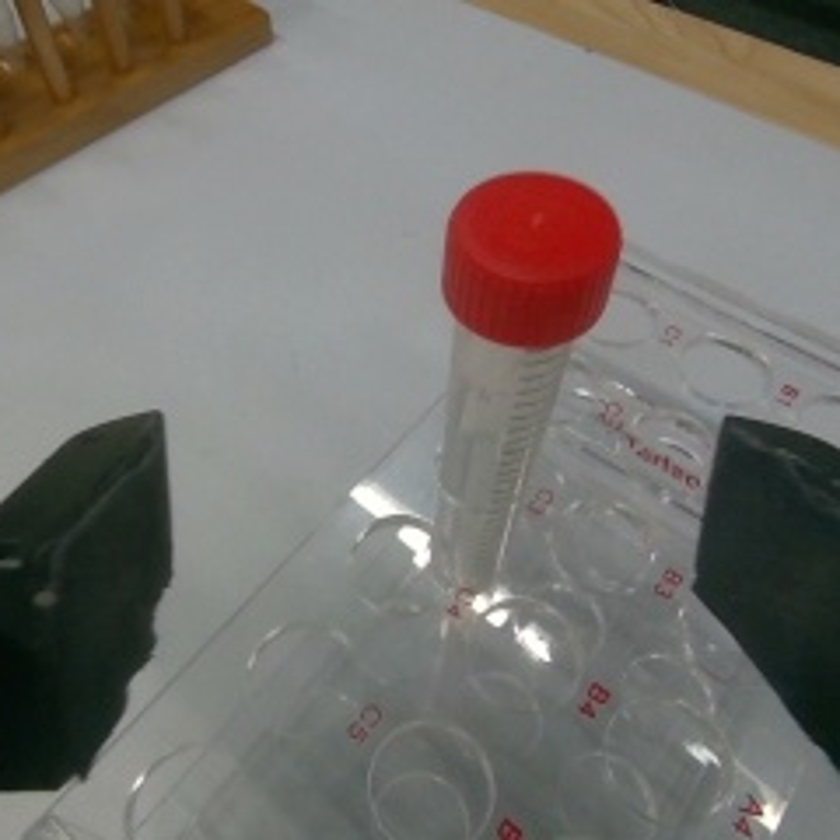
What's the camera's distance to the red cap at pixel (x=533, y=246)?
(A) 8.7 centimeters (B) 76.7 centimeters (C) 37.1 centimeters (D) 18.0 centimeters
(A)
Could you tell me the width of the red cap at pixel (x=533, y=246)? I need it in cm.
1.9 centimeters
